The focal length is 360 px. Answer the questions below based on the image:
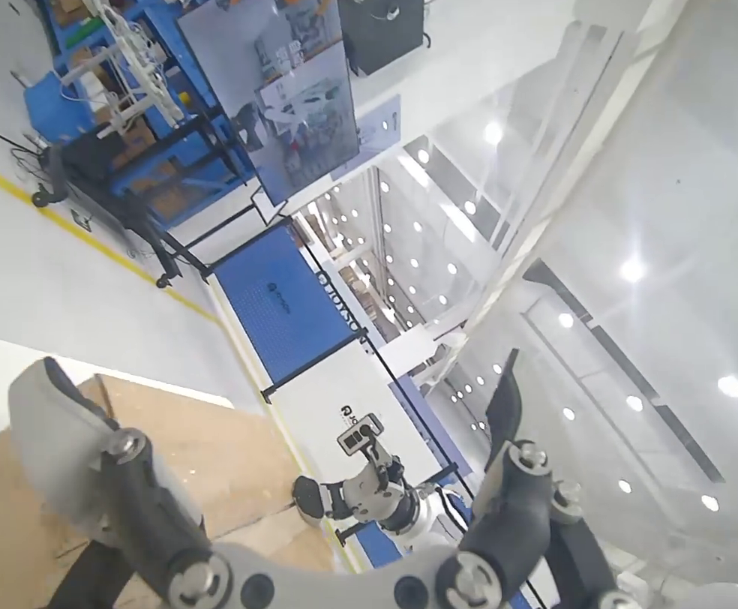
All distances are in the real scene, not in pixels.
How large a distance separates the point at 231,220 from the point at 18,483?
11.276 feet

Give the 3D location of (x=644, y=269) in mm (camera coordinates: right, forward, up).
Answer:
(3550, 4848, 448)

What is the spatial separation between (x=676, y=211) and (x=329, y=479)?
4.846 m

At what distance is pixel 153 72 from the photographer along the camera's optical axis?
216.3cm

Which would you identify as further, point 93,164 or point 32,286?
point 93,164

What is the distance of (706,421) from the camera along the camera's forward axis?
479.8cm

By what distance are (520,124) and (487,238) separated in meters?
1.837

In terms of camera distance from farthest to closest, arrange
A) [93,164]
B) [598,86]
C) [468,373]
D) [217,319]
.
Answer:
1. [468,373]
2. [598,86]
3. [217,319]
4. [93,164]

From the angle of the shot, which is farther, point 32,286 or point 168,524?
point 32,286

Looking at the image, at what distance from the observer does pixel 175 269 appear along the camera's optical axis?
104.16 inches

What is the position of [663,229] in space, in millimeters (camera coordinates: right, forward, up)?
(3516, 4513, 891)

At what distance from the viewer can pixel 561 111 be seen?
173.43 inches

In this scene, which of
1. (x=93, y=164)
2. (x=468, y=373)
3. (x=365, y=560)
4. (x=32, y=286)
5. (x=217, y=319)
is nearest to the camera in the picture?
(x=32, y=286)

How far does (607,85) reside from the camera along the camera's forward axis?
13.914 ft

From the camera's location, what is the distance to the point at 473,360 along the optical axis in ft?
24.294

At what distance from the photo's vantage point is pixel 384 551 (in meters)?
2.669

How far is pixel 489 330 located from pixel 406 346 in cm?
185.6

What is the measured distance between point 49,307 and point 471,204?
561.0cm

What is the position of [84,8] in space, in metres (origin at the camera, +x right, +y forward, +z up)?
(-2.713, 3.219, 2.872)

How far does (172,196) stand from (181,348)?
1.325m

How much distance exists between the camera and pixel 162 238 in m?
2.785

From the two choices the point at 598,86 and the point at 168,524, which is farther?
the point at 598,86

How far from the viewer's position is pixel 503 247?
5922 mm
